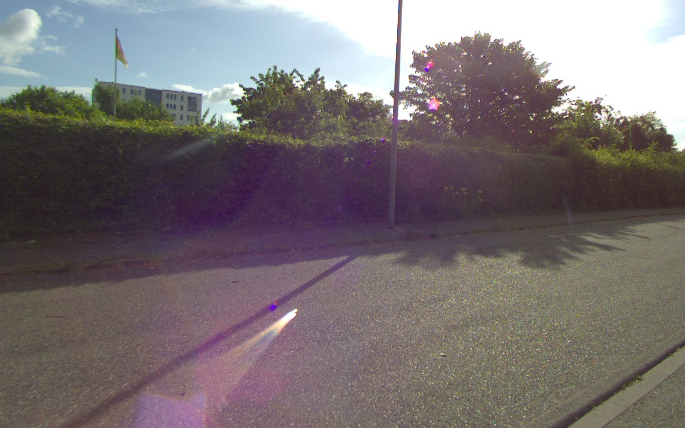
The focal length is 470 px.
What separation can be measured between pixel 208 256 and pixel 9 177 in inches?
124

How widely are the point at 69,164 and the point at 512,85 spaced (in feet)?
72.2

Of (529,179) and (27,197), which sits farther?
(529,179)

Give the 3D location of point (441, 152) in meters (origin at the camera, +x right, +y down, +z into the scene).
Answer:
(2.80, -1.68, 13.02)

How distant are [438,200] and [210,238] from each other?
22.8 feet

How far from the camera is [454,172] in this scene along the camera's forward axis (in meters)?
13.2

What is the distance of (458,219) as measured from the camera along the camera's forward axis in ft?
42.2

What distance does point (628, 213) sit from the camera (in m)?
18.0

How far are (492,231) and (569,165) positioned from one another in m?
8.32

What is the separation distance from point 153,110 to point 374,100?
74.9 feet

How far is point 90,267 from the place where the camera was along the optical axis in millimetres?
6047

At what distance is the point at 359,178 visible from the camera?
36.1 feet

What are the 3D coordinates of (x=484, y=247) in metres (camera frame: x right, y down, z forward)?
(2.82, 0.63, 9.21)

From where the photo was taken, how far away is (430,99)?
2649 centimetres

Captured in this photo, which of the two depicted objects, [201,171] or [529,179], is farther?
[529,179]

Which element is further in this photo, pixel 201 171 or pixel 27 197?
pixel 201 171

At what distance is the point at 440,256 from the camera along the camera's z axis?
8122 millimetres

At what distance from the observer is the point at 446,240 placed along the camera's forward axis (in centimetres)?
991

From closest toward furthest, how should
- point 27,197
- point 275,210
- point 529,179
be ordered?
1. point 27,197
2. point 275,210
3. point 529,179

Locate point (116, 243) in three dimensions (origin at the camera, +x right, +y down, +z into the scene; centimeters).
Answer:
(-345, 43, 722)

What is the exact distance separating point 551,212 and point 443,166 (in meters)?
5.86

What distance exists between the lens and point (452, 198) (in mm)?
12935

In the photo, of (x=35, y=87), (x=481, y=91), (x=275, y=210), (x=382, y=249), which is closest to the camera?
(x=382, y=249)
